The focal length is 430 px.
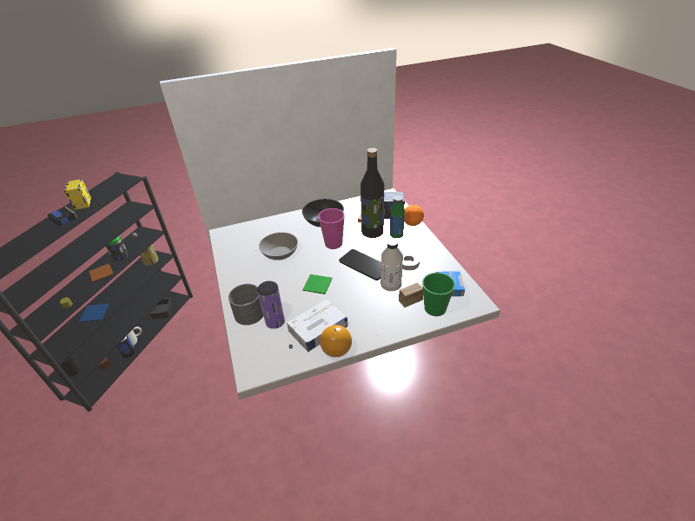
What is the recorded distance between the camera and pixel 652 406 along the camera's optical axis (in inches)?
70.35

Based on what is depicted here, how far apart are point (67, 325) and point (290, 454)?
3.690ft

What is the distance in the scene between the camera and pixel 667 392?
1836 mm

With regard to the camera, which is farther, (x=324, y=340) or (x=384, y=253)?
(x=384, y=253)

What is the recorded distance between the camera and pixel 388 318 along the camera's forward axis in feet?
3.817

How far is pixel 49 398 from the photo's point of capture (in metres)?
1.941

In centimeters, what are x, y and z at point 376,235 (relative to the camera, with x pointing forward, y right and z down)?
(143.8, 9.8, -8.3)

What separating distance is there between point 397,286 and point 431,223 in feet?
5.592

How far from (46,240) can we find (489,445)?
1.866 m

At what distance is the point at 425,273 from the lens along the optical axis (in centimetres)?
129.7

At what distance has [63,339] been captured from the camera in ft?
5.929

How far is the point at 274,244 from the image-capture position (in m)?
1.419

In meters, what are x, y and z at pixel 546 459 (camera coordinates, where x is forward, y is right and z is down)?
(1.639, 0.765, 0.765)

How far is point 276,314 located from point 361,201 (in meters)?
0.480

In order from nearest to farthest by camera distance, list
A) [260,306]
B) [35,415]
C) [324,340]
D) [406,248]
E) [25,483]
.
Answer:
[324,340], [260,306], [406,248], [25,483], [35,415]

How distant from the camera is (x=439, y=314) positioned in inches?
45.51

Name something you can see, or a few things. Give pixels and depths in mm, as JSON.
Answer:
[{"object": "tile", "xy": [317, 284], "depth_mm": 1273}, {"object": "bottle", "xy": [372, 199], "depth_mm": 1344}, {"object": "cup", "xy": [332, 228], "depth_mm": 1339}, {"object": "block", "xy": [411, 294], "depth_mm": 1169}]

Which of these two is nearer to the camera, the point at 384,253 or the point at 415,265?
the point at 384,253
